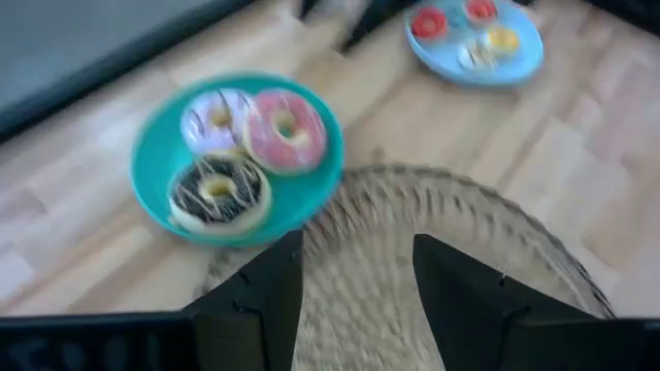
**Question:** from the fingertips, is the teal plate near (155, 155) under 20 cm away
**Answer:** No.

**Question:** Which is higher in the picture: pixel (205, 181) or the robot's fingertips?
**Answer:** Pixel (205, 181).

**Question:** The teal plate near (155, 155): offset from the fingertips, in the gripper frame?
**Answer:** Left by 18.5 cm, down by 2.4 cm, forward by 22.0 cm.

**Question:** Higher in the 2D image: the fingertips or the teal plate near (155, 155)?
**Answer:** The teal plate near (155, 155).

